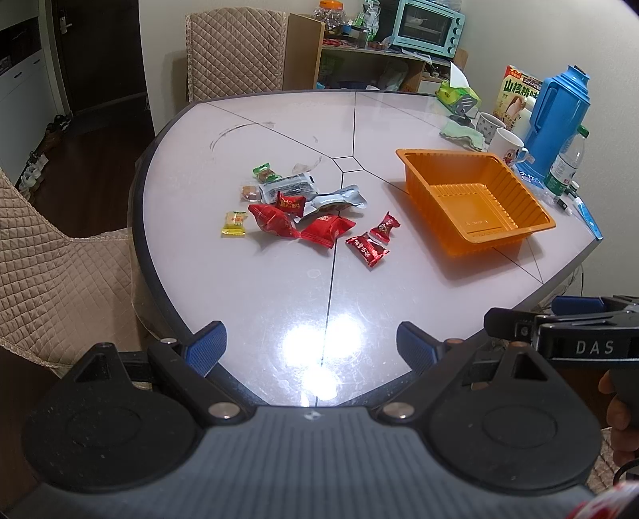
Question: How far is the snacks at column 304, row 212 to the table at column 240, row 300, in meters? Digits only.
Answer: 0.152

Question: Tell me the distance between the camera and point column 536, row 149. (in meters) Digits only.
Answer: 0.590

Question: When you look at this photo, can you tell me which of the two, point column 213, row 41 or the snacks at column 304, row 212, is positioned farther away from the camera that took it?
Answer: point column 213, row 41

Question: Can you estimate how far point column 256, row 91 is from point column 70, row 242, in meters? Digits only.
Answer: 1.016

Question: Estimate how far from the lens the table at column 240, row 300 is. (in meters) Digits only.
Answer: 0.339

Question: Point column 514, row 305 is how far from the camera, in meters? Digits only.
Answer: 0.375

Question: For this image, determine the depth of point column 256, row 91. (in meters) Digits only.
Answer: 1.222

Question: Measure the straight-line distance from point column 348, row 278 to point column 316, row 266. (in meters) Digits only.
Answer: 0.044

